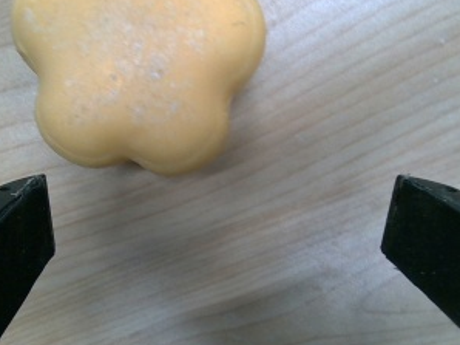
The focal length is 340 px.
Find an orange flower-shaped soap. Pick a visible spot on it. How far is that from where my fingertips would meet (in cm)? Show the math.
Where the fingertips would meet: pixel (212, 187), depth ≈ 11.2 cm
Orange flower-shaped soap: pixel (139, 78), depth ≈ 7.7 cm
Ahead = object depth - fingertip depth = 7.7 - 11.2 = -3.5 cm
Right of the fingertips ≈ -2.0 cm
Down from the fingertips ≈ -2.6 cm
Distance = √(ahead² + right² + down²) = √((-3.5)² + (-2.0)² + (-2.6)²) = 4.8 cm
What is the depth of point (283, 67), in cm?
10.7
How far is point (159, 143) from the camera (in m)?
0.080
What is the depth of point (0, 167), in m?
0.121
